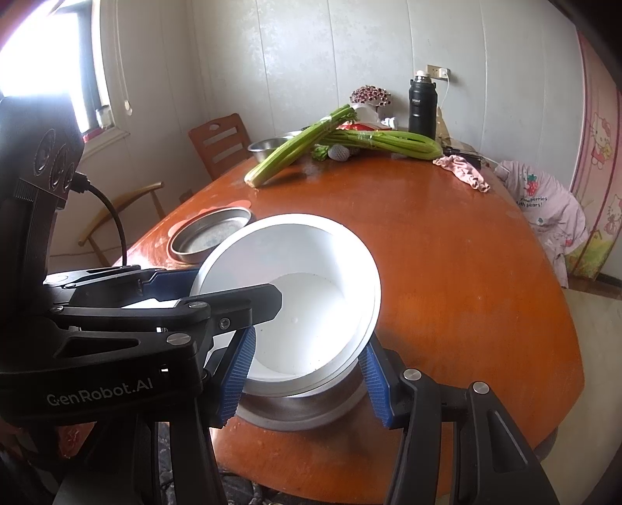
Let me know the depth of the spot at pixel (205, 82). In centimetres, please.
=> roughly 110.0 cm
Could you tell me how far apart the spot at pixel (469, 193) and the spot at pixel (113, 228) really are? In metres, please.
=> roughly 1.355 m
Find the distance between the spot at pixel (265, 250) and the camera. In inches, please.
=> roughly 6.3 in
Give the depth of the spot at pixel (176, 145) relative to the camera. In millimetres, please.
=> roughly 1122 mm
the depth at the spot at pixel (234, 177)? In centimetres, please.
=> roughly 64.4 cm
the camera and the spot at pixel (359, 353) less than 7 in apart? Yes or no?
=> yes
